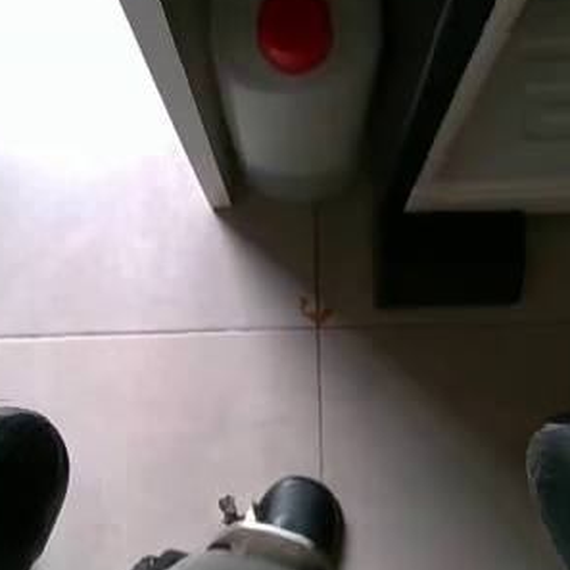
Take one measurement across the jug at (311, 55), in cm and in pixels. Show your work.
Actual span ≈ 9.1 cm
Edges: (213, 55), (379, 55)
Span in the image = 379 − 213 = 166 px
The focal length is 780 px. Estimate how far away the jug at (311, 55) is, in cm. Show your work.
Depth = focal length × actual span / span in the image = 780 × 9.1 / 166 = 42.8 cm
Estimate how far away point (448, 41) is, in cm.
33.7
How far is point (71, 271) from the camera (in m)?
0.666
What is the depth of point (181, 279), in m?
0.653
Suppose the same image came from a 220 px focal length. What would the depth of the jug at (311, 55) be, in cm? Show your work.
Depth = focal length × actual span / span in the image = 220 × 9.1 / 166 = 12.1 cm
